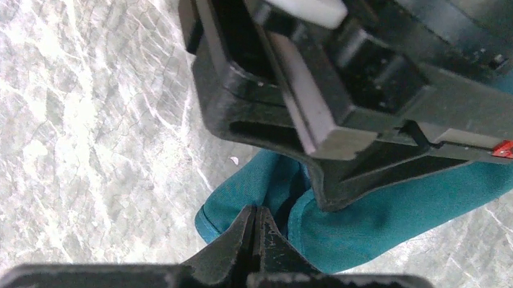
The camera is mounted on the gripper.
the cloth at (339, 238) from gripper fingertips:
4.7 cm
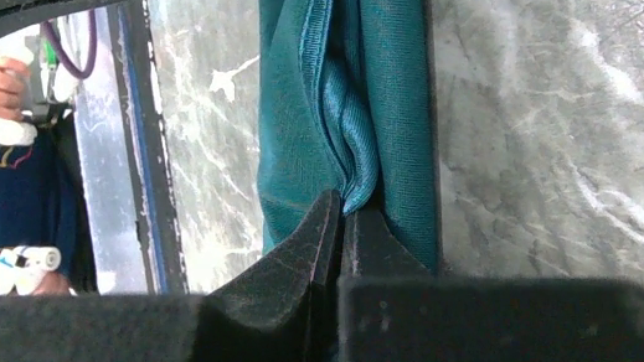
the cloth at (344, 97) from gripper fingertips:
3.1 cm
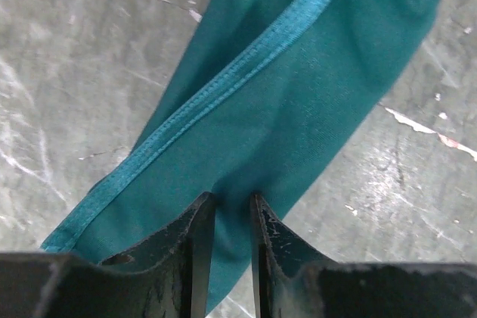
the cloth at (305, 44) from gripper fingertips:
7.5 cm
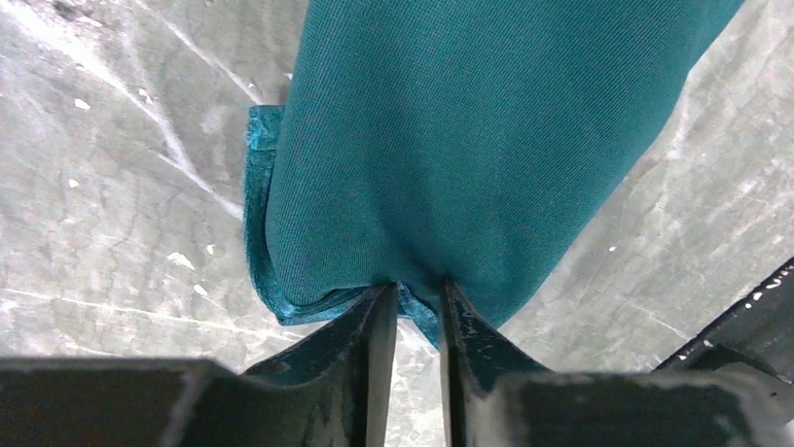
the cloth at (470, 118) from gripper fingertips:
6.0 cm
